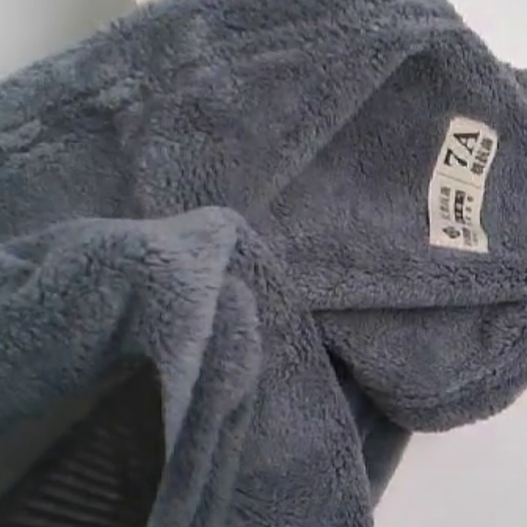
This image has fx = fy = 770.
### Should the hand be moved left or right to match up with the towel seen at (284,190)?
Left!

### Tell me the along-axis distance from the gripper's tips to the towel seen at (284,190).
Roughly 136 mm ahead of the tips.

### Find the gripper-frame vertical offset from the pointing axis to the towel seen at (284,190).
1 mm up relative to the gripper axis.

